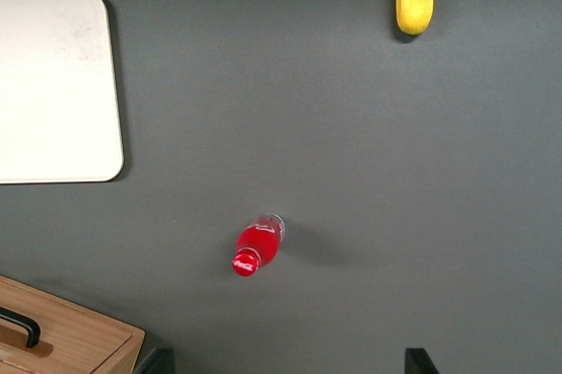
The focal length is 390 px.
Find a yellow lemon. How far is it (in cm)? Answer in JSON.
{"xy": [415, 5], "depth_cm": 47.6}
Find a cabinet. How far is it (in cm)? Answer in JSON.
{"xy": [72, 348], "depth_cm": 54.9}
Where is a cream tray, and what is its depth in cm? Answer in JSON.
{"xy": [42, 85], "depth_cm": 57.0}
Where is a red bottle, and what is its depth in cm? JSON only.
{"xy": [258, 246], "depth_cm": 47.7}
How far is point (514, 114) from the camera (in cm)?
56.5
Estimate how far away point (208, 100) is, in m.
0.571
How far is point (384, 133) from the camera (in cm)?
57.6
